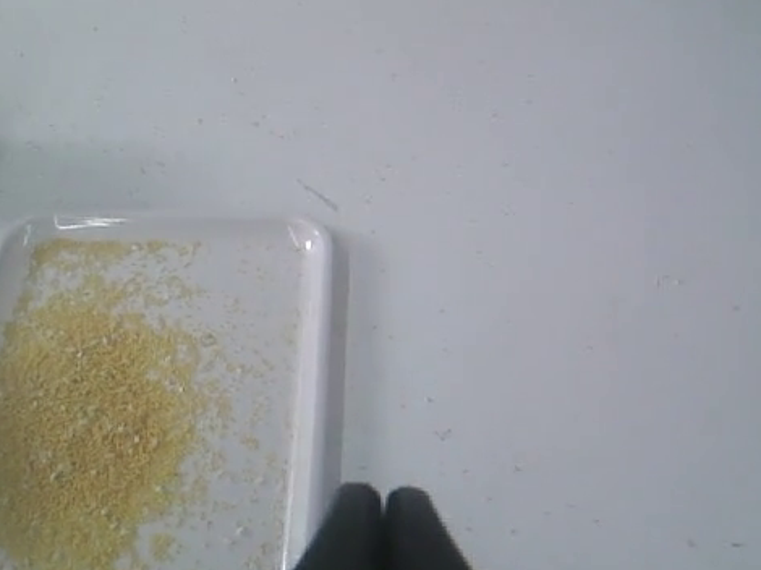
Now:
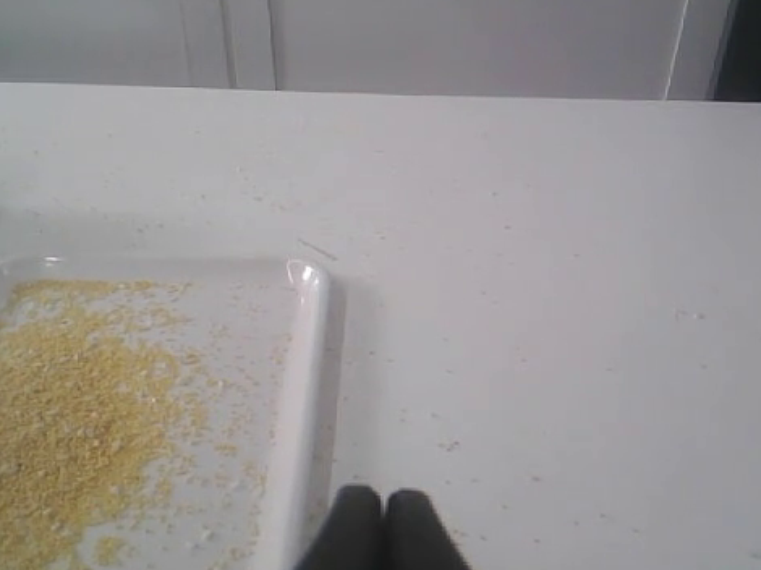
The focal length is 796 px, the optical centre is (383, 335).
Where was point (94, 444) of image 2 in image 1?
[135, 440]
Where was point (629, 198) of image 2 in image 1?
[628, 122]
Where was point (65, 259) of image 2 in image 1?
[75, 215]
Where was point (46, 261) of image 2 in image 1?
[57, 219]
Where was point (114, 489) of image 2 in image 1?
[158, 487]
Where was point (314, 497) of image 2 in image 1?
[328, 491]
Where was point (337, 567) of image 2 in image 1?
on the gripper
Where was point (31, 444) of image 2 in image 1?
[80, 442]
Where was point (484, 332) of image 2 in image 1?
[478, 304]
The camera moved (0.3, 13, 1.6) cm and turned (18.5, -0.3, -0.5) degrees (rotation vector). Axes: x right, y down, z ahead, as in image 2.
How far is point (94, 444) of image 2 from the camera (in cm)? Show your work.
In image 1: (135, 440)
Lens distortion: small
With the camera's turn undone = (135, 440) rotated by (-18.5, 0.3, 0.5) degrees = (112, 721)
Disparity in y = 721 - 444 = 277 px
Pixels from centre = 721 - 335 = 386 px
Depth = (focal length * move down - pixels from centre * move ahead) / disparity = (796 * 13 - 386 * 1.6) / 277 = (10348 - 617.6) / 277 = 9730.4 / 277 = 35.1 cm
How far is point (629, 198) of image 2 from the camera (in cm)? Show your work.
In image 1: (628, 122)
Lens distortion: small
With the camera's turn undone = (628, 122) rotated by (-18.5, 0.3, 0.5) degrees = (625, 386)
Disparity in y = 386 - 198 = 188 px
Pixels from centre = 386 - 335 = 51 px
Depth = (focal length * move down - pixels from centre * move ahead) / disparity = (796 * 13 - 51 * 1.6) / 188 = (10348 - 81.6) / 188 = 10266.4 / 188 = 54.6 cm
